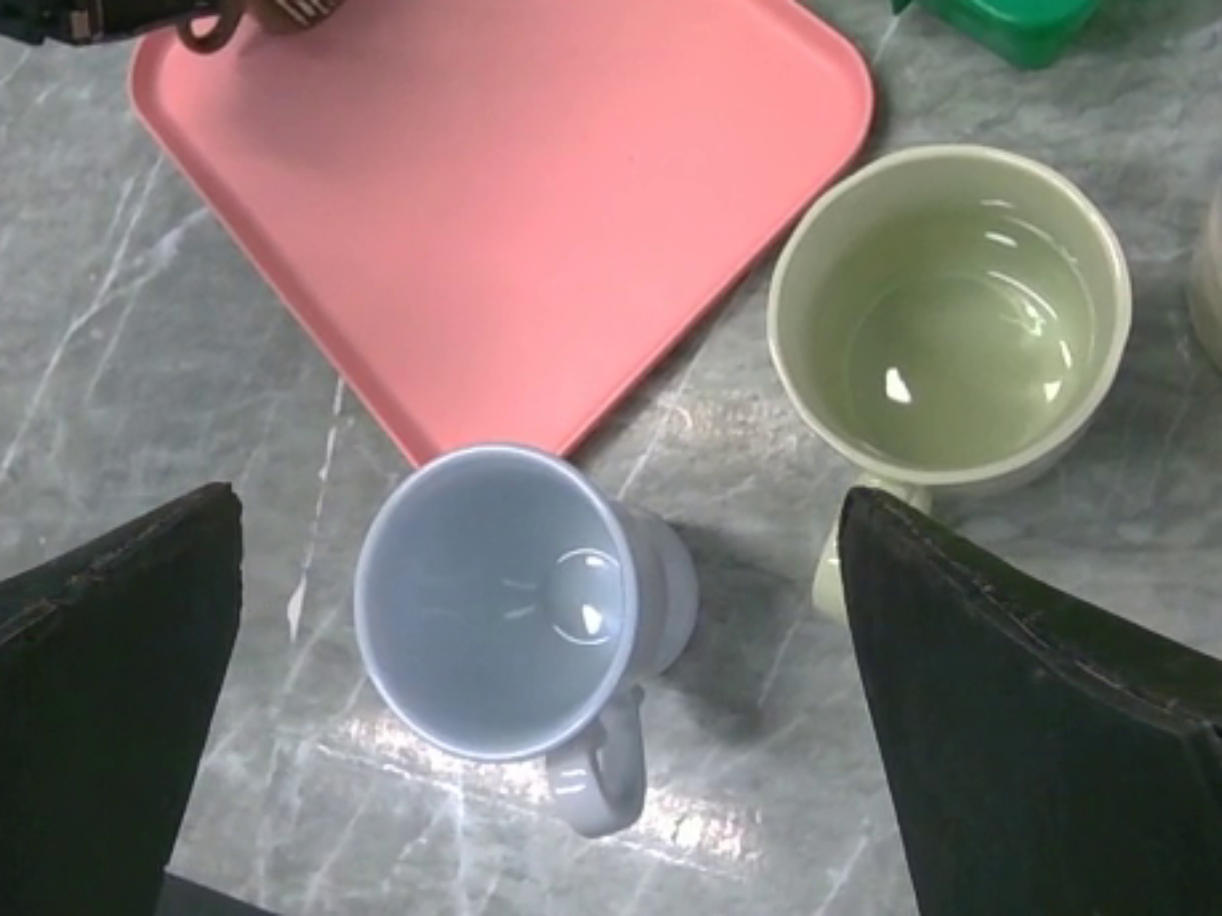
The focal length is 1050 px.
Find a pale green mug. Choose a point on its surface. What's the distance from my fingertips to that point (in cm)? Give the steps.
Where the fingertips would meet: pixel (539, 513), depth ~ 14.9 cm
Pale green mug: pixel (949, 294), depth ~ 34.0 cm
Forward = object depth - fingertip depth = 34.0 - 14.9 = 19.1 cm
Right of the fingertips ~ 12.7 cm
Down from the fingertips ~ -4.7 cm
Total distance = sqrt(forward**2 + right**2 + down**2) = sqrt(19.1**2 + 12.7**2 + (-4.7)**2) = 23.4 cm
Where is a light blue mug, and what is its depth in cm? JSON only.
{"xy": [523, 600], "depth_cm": 35.6}
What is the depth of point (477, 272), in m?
0.416
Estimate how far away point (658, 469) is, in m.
0.375
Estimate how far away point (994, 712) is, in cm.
9.3
